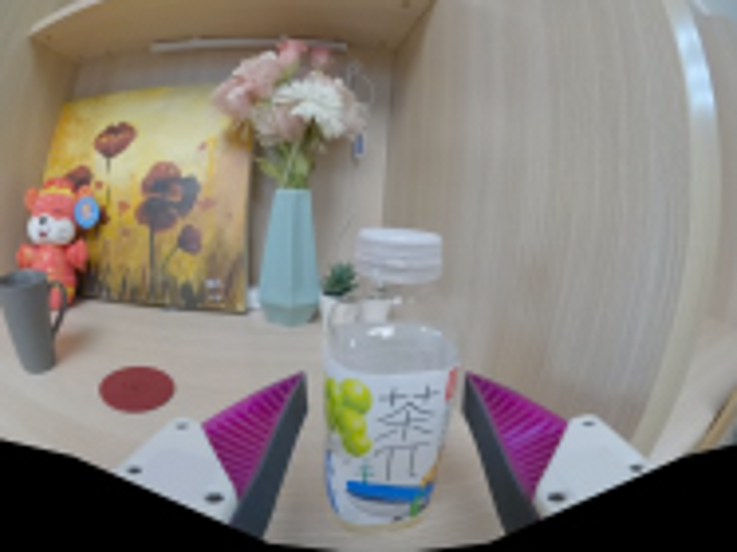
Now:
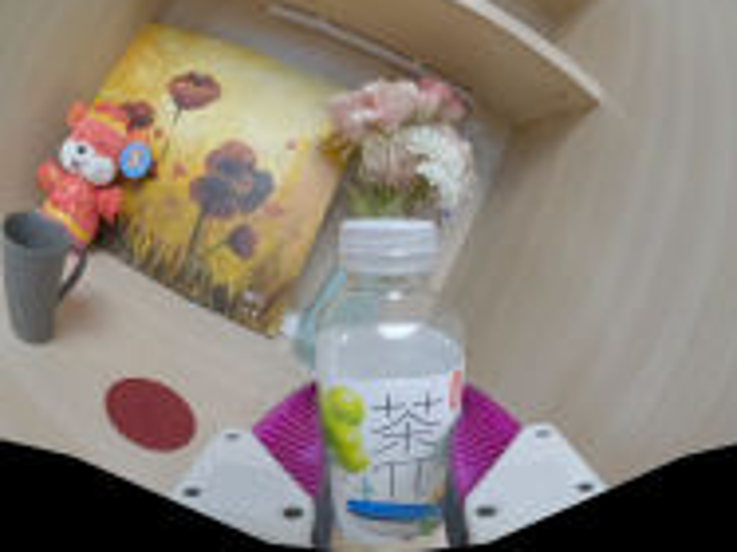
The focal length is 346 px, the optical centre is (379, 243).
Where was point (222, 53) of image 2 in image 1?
[127, 100]
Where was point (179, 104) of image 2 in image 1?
[106, 155]
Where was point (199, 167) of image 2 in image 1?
[137, 196]
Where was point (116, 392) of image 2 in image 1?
[108, 381]
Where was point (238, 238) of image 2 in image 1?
[185, 238]
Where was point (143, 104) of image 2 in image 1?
[80, 168]
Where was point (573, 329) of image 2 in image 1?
[466, 180]
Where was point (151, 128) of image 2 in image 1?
[92, 183]
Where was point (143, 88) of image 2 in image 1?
[76, 156]
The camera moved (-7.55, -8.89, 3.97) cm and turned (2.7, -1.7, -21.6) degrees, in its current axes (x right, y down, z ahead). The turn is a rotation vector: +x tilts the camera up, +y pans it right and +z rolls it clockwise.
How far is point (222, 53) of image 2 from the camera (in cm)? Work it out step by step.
Match in image 1: (127, 100)
Lens distortion: too large to triangulate
Estimated depth ≈ 47.5 cm
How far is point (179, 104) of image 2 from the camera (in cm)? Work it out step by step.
Match in image 1: (106, 155)
Lens distortion: too large to triangulate
Estimated depth ≈ 45.7 cm
